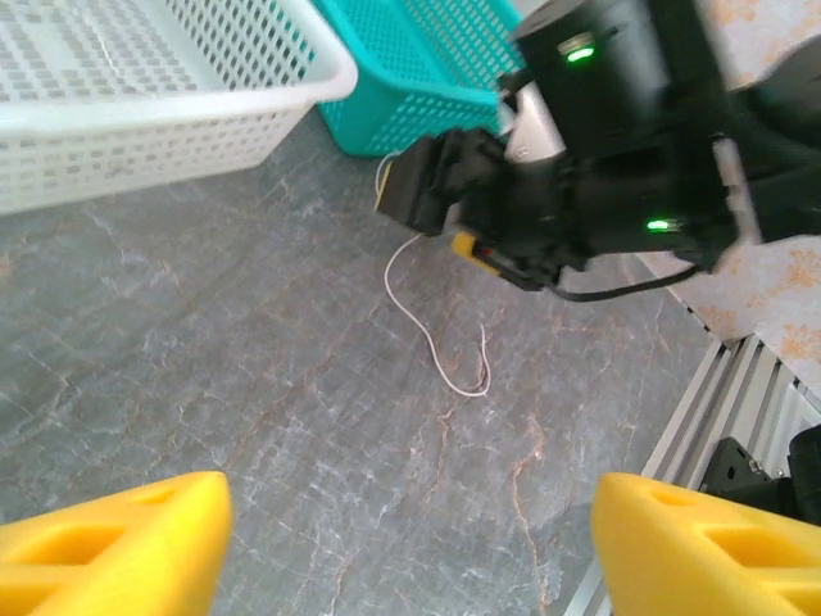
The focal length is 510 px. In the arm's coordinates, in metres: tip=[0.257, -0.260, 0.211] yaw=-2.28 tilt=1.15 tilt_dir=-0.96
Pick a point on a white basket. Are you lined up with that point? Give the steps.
White basket: at (240, 60)
Going straight down, the gripper lands at: (212, 607)
Offset right in the image ~ -0.067 m (measured in the arm's xy plane; from this camera angle, the point appears right of the landing spot)
Offset up in the image ~ 0.355 m
Image right, in the arm's axes = (cos(yaw), sin(yaw)) = (cos(-2.28), sin(-2.28)) = (-0.651, -0.759)
Image up, in the arm's axes = (-sin(yaw), cos(yaw)) = (0.759, -0.651)
Move = offset right * image right + offset up * image up = -0.067 * (-0.651, -0.759) + 0.355 * (0.759, -0.651) = (0.313, -0.180) m
Target = tip + move = (0.257, -0.260) + (0.313, -0.180) = (0.570, -0.440) m
Length of the move = sqrt(0.313**2 + (-0.180)**2) = 0.361 m
Lined up (within 0.02 m)? 0.361 >= 0.02, so no
